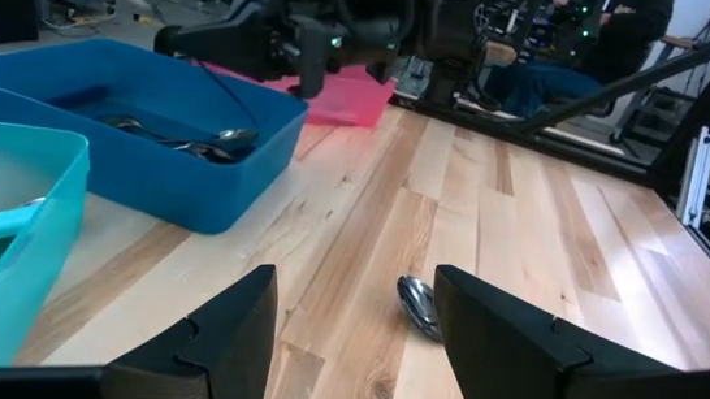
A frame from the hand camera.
Operator: Give me the side offset to the loose spoon, measured from the fingertips. A rough figure will do. Use a full sentence.
Robot: In the left-right direction, the loose spoon is displaced from the claw by 60 millimetres to the right.
Operator: How far forward, along the gripper's axis, is the loose spoon from the tips of the jaws? A rough figure will do. Use a full sentence.
Robot: The forward distance from the fingertips along the gripper's pointing direction to the loose spoon is 152 millimetres.
Operator: Need the vertical delta between the gripper's pointing axis and the loose spoon in gripper coordinates. A rough figure will do. Use a full sentence.
Robot: From the hand camera's perspective, the loose spoon is offset from the gripper centerline by 104 millimetres down.
